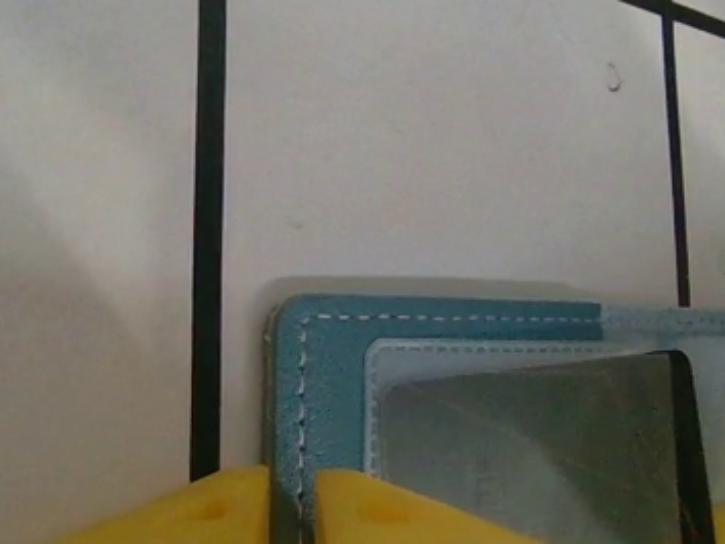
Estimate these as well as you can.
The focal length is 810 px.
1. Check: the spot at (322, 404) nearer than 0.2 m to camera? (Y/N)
Y
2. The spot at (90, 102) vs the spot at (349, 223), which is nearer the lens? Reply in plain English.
Looking at the spot at (90, 102) and the spot at (349, 223), what sits nearer the lens is the spot at (90, 102).
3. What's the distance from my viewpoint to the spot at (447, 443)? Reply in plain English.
Seen from the camera, the spot at (447, 443) lies at a depth of 0.114 m.
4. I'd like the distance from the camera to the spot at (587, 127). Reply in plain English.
In camera coordinates, the spot at (587, 127) has a depth of 0.142 m.
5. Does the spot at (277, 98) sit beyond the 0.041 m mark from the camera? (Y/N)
Y
